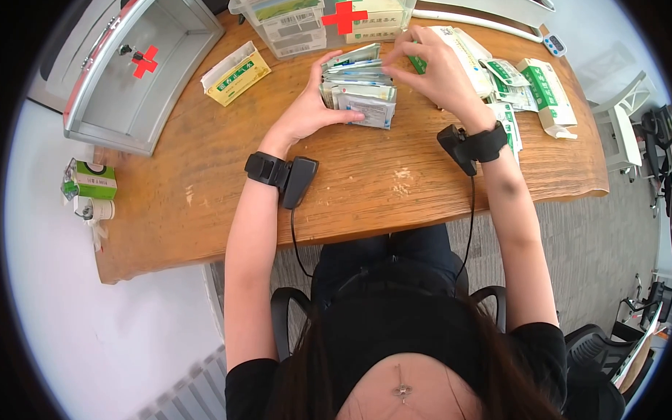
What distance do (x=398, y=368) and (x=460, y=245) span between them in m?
0.991

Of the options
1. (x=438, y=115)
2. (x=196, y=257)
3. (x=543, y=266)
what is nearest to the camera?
(x=543, y=266)

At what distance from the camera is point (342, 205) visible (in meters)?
0.313

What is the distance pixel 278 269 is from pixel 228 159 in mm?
849

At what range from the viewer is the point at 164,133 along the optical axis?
1.197 feet

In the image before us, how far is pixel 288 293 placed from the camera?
0.490 m

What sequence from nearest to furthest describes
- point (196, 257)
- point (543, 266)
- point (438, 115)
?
point (543, 266) → point (438, 115) → point (196, 257)

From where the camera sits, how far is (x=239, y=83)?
1.014ft

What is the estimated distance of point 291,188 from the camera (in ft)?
0.923

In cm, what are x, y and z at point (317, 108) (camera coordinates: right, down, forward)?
(-2.4, -12.4, 25.3)

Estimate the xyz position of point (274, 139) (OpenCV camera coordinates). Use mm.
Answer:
(-74, -85, 251)

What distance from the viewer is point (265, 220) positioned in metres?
0.280

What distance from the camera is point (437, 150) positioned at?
29.7cm

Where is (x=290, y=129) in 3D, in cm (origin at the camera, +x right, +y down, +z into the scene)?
(-5.5, -9.6, 25.0)

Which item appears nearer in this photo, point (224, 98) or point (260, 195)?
point (260, 195)

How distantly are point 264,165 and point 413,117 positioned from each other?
0.222 meters

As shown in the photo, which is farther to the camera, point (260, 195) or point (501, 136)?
point (260, 195)

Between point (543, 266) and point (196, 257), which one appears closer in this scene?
point (543, 266)

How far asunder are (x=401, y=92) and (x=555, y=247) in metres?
1.384

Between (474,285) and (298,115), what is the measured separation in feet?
3.764

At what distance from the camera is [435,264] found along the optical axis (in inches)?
19.07

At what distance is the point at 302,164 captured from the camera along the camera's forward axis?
0.897 feet

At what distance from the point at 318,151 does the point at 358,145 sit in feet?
0.193
